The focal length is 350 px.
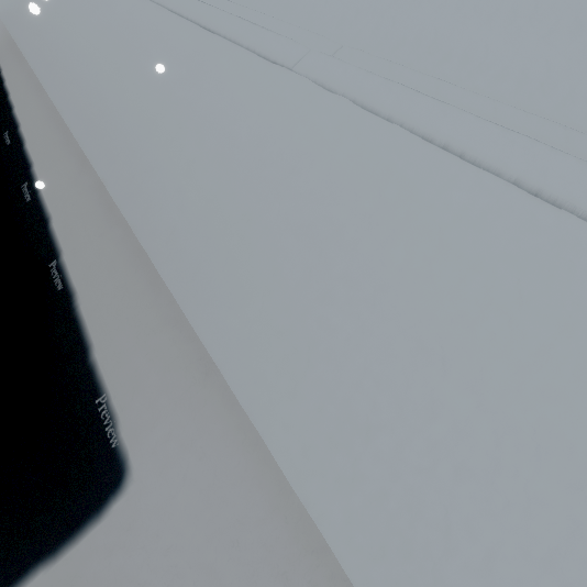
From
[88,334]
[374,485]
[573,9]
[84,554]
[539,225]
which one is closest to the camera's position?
[374,485]

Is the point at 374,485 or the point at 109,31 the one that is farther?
the point at 109,31

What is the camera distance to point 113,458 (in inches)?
132

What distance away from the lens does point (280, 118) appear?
150 inches

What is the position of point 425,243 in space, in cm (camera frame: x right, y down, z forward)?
(96, -35, 253)

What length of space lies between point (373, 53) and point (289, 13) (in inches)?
75.4

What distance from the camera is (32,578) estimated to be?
10.3ft

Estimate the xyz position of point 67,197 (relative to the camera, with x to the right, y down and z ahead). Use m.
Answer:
(-3.59, -1.51, 5.89)

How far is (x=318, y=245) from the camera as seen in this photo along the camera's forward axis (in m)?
2.91

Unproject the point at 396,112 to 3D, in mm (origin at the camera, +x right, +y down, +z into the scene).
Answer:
(904, -1567, 3142)

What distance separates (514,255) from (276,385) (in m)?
1.82

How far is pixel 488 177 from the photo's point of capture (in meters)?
2.56

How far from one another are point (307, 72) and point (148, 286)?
2.96 m

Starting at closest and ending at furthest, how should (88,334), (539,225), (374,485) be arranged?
1. (374,485)
2. (539,225)
3. (88,334)

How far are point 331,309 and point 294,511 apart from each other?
5.00 feet

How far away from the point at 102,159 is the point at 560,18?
5299mm

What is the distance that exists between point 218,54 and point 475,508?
571 cm

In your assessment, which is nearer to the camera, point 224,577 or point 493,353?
point 493,353

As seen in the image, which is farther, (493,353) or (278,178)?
(278,178)

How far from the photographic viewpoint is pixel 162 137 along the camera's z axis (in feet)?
15.1

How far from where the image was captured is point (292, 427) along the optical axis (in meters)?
2.32

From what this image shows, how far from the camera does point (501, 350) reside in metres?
2.02

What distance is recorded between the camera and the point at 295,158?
3.46m
